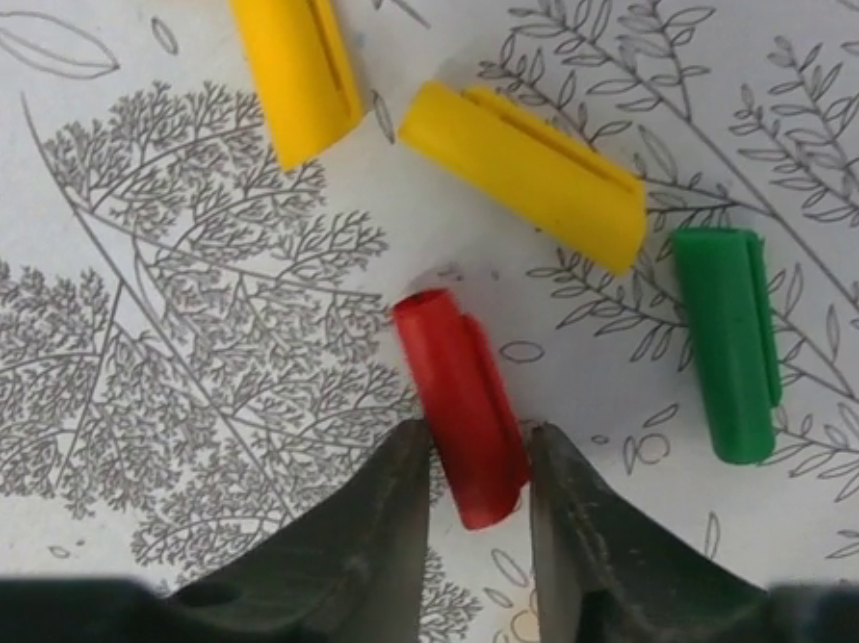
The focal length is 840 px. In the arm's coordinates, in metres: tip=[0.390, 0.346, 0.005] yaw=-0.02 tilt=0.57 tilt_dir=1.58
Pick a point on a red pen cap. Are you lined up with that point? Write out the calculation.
Red pen cap: pixel (443, 337)
Spot straight below the gripper: (478, 434)
Error right in the picture ≈ -0.006 m
Error up in the picture ≈ 0.019 m
Picture right, in the arm's axes = (cos(yaw), sin(yaw)) = (cos(-0.02), sin(-0.02)) = (1.000, -0.020)
Picture up, in the arm's axes = (-sin(yaw), cos(yaw)) = (0.020, 1.000)
Move = error right × picture right + error up × picture up = -0.006 × (1.000, -0.020) + 0.019 × (0.020, 1.000) = (-0.006, 0.019) m
New position = tip + move = (0.390, 0.346) + (-0.006, 0.019) = (0.384, 0.365) m
Length of the move = √((-0.006)² + 0.019²) = 0.01992 m
Lined up (within 0.02 m)? 0.01992 < 0.02, so yes
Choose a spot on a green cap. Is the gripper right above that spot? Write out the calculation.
Green cap: pixel (717, 251)
Spot straight below the gripper: (478, 434)
Error right in the picture ≈ 0.037 m
Error up in the picture ≈ 0.035 m
Picture right, in the arm's axes = (cos(yaw), sin(yaw)) = (cos(-0.02), sin(-0.02)) = (1.000, -0.020)
Picture up, in the arm's axes = (-sin(yaw), cos(yaw)) = (0.020, 1.000)
Move = error right × picture right + error up × picture up = 0.037 × (1.000, -0.020) + 0.035 × (0.020, 1.000) = (0.038, 0.034) m
New position = tip + move = (0.390, 0.346) + (0.038, 0.034) = (0.428, 0.380) m
Length of the move = √(0.038² + 0.034²) = 0.051 m
Lined up (within 0.02 m)? 0.051 ≥ 0.02, so no
